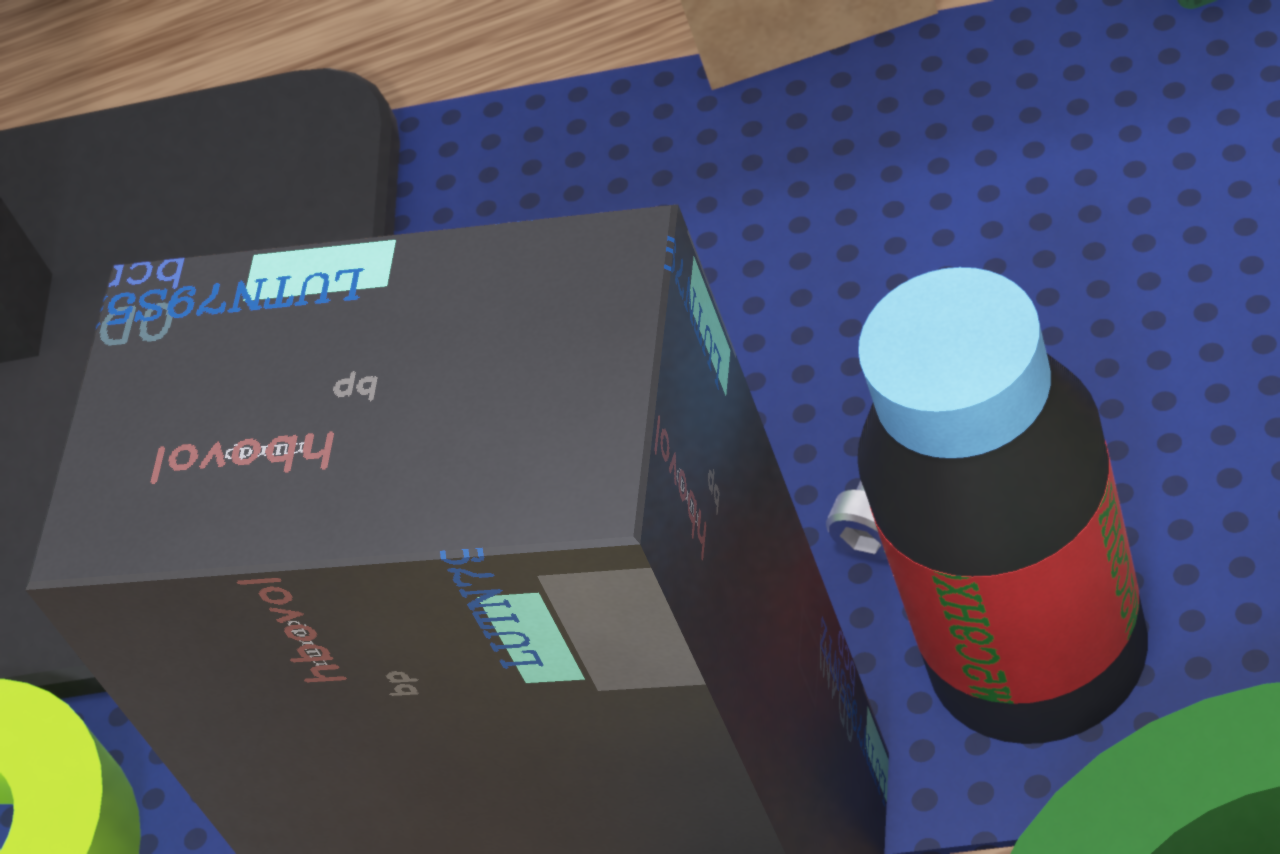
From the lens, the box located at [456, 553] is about 14.4 inches away.
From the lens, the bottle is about 17.9 inches away.
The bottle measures 1.6 inches across.
